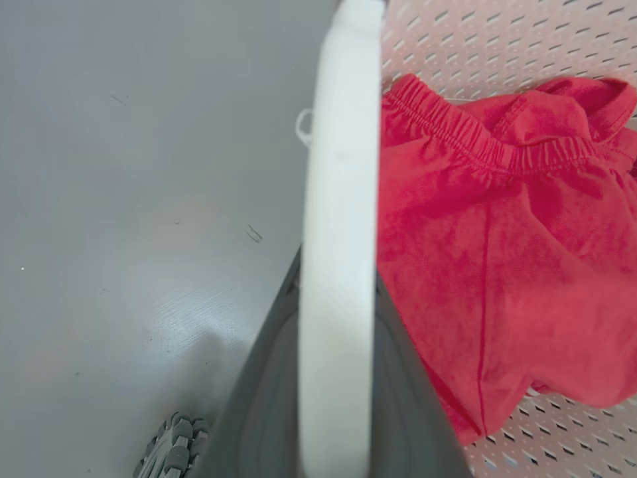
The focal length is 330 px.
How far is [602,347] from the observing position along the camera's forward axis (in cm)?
12.7

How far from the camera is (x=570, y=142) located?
0.138 metres

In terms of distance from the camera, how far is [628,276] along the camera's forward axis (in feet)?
0.421

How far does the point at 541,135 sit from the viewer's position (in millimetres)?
143

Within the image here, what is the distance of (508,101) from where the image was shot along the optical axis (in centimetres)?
14.7
